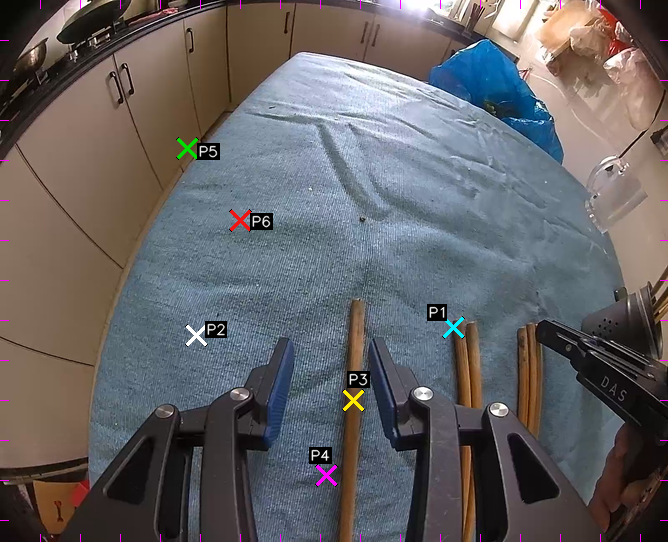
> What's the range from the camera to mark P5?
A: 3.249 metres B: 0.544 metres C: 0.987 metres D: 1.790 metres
C
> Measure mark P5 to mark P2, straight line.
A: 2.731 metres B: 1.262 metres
B
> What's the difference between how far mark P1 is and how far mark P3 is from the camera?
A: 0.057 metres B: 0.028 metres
B
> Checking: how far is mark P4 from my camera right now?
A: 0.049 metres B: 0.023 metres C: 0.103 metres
C
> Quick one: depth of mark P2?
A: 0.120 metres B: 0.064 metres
A
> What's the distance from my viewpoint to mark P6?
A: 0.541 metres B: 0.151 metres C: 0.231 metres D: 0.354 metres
B
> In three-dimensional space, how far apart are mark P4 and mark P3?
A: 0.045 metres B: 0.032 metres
A
